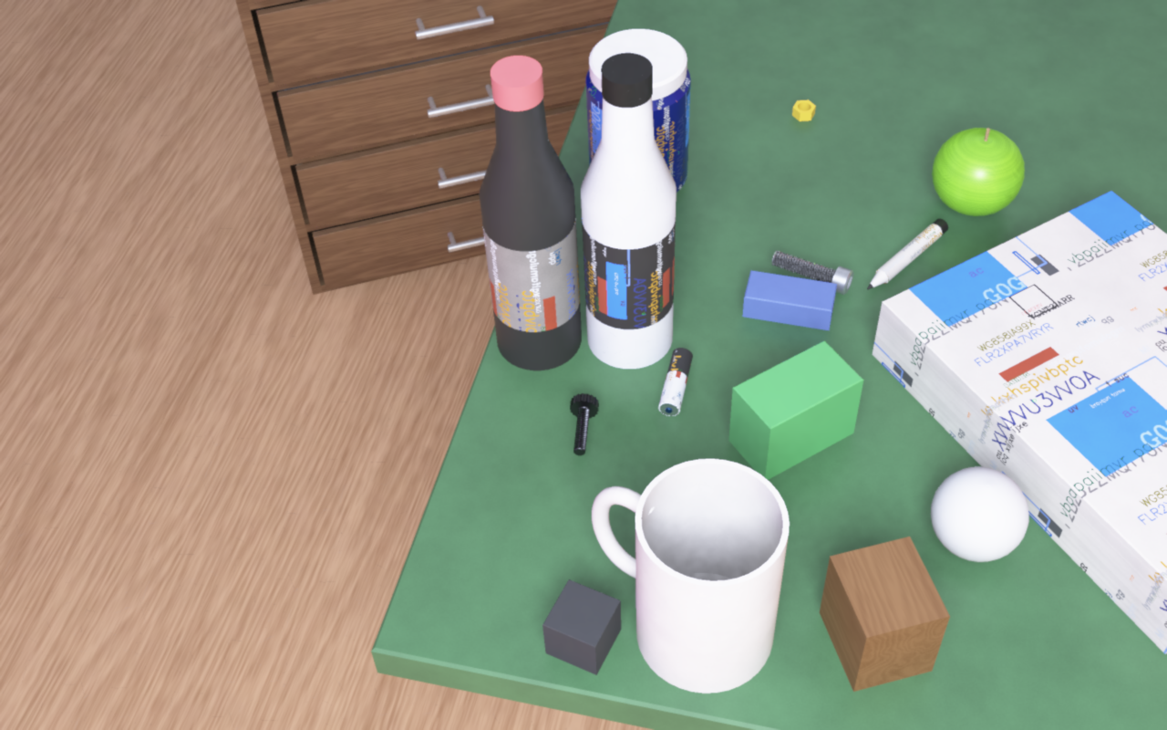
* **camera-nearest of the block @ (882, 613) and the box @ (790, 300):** The block.
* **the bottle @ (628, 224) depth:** 84.4 centimeters.
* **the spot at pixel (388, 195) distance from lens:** 197.1 centimeters.
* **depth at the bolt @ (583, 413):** 90.5 centimeters.
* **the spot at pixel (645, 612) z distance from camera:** 75.8 centimeters.
